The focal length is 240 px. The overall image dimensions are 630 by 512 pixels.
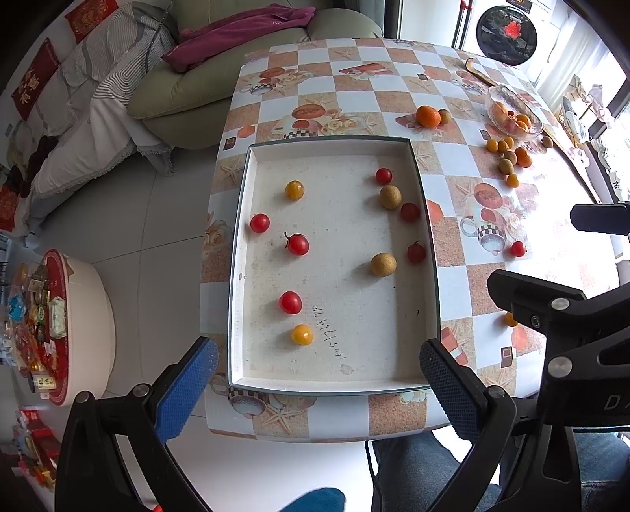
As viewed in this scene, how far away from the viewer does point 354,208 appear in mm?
280

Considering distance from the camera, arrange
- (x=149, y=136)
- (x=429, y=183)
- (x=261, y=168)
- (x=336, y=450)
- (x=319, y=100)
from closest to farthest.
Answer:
(x=429, y=183), (x=261, y=168), (x=319, y=100), (x=336, y=450), (x=149, y=136)

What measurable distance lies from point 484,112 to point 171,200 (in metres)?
1.245

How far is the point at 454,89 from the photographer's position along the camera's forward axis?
0.325 metres

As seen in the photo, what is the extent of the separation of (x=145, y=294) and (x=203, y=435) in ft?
2.204

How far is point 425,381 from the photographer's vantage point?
210 mm

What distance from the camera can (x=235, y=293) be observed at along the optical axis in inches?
9.77

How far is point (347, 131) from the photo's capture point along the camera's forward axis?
1.029ft

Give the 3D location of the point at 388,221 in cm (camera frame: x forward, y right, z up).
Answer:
(27.3, 8.3, 5.5)

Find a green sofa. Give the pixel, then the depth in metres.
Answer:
[205,91], 0.608 metres

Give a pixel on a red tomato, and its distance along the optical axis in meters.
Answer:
(417, 252), 0.249 meters

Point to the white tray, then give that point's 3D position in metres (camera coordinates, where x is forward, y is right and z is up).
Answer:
[235,276], at (0.252, -0.088, -0.009)

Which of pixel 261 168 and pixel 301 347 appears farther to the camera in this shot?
pixel 261 168

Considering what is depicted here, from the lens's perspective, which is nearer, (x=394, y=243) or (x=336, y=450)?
(x=394, y=243)

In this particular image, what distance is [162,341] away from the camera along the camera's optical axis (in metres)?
0.854

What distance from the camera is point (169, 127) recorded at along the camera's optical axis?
0.726 metres

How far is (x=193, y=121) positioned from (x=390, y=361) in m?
1.010

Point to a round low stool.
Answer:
(89, 328)

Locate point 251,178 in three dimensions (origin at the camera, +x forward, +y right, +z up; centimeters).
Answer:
(29.5, -8.6, 11.8)

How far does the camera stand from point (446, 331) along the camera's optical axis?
24.2cm

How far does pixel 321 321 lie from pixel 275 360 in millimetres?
66
